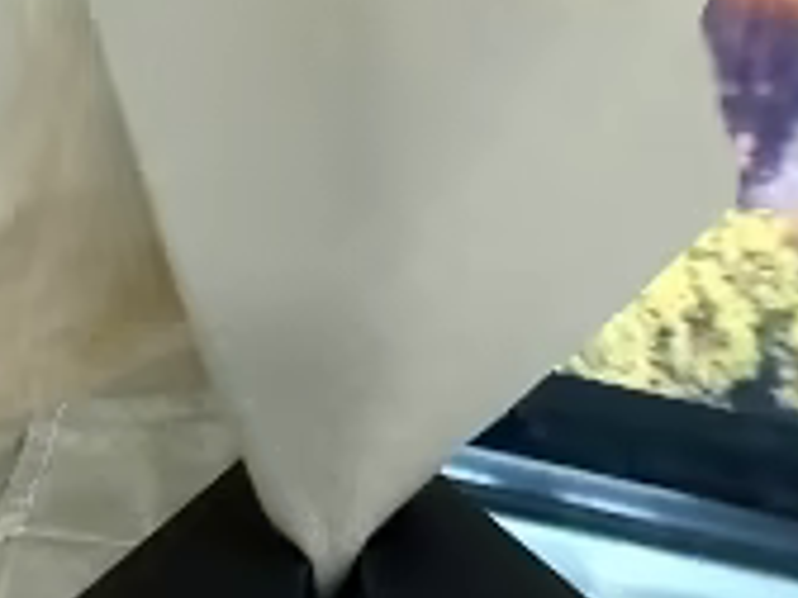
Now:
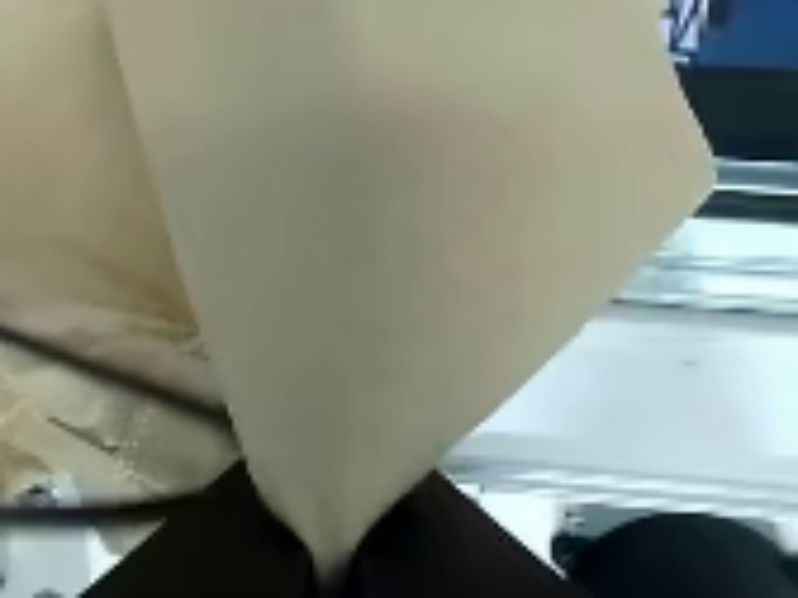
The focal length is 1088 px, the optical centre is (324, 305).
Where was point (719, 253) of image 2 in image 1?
[691, 594]
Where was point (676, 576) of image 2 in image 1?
out of view
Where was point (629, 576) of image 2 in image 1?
out of view
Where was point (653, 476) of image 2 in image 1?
out of view
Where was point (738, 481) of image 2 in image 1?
out of view
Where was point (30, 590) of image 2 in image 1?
out of view
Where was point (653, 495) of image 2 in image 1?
out of view
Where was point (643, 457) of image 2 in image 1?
out of view
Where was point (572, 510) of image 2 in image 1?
out of view
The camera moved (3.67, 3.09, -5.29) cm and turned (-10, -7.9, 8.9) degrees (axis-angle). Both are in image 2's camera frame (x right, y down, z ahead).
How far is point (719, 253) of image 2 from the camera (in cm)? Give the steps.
Same point in image 1: (691, 594)
Lens distortion: small
Without the rotation = (691, 594) rotated by (10, 7.9, -8.9) degrees = (882, 336)
Shift in x = 882 - 719 = 163 px
Pixels from centre = 882 - 324 = 558 px
Depth = (focal length * move right - pixels from centre * move ahead) / shift = (1088 * 3.67 - 558 * (-5.29)) / 163 = (3992.96 - (-2951.82)) / 163 = 6944.78 / 163 = 42.6 cm
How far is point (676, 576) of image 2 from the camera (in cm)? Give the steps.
Same point in image 1: out of view, so can't triangulate
Depth by eye: about 43.9 cm
